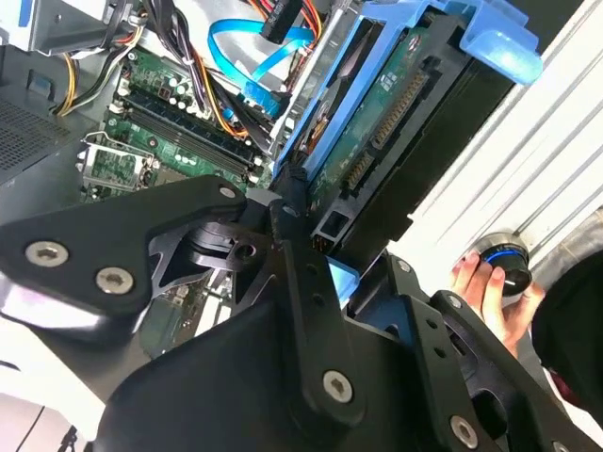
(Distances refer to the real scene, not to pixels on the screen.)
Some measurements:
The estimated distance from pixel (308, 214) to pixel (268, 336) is 5.9 centimeters.
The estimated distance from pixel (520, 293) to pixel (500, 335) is 5.8 centimeters.
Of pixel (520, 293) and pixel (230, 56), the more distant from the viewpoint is pixel (520, 293).
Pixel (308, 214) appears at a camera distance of 12.7 centimeters.
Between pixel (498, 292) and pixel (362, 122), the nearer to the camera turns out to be pixel (362, 122).
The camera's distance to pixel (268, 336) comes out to 7.5 centimeters.
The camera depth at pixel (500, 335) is 44.6 centimeters.
